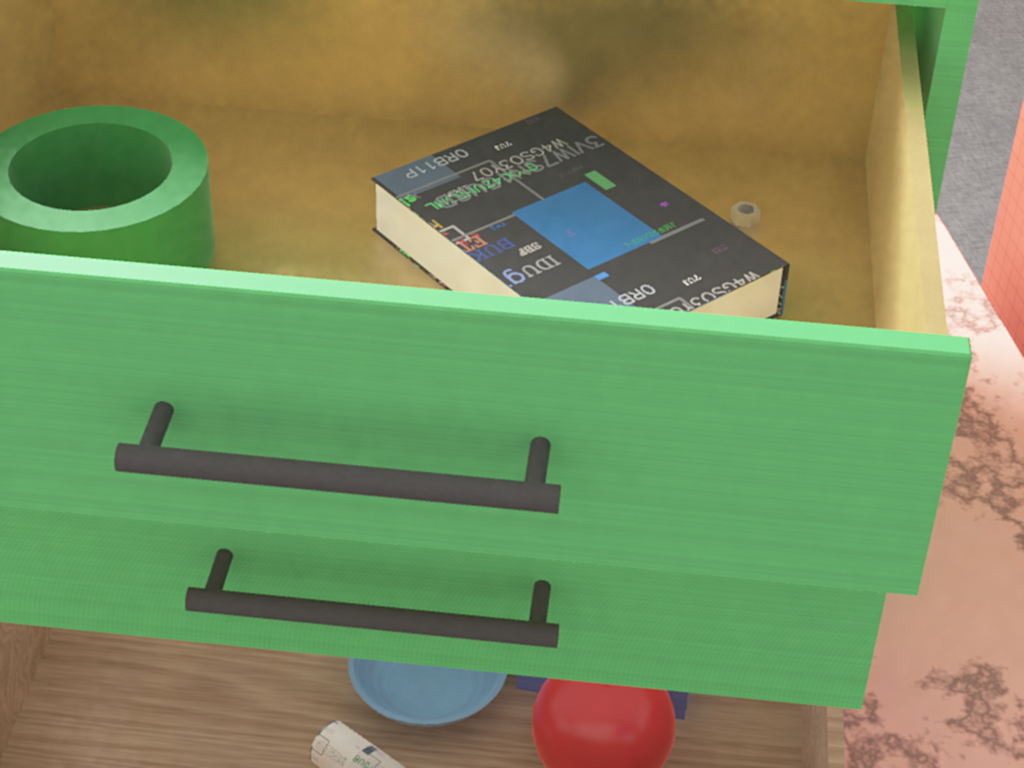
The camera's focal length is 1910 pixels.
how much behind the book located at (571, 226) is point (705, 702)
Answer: 0.183 m.
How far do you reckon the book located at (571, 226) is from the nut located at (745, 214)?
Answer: 0.105 m.
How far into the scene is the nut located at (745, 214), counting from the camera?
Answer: 0.953 m.
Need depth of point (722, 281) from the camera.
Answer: 0.868 m.
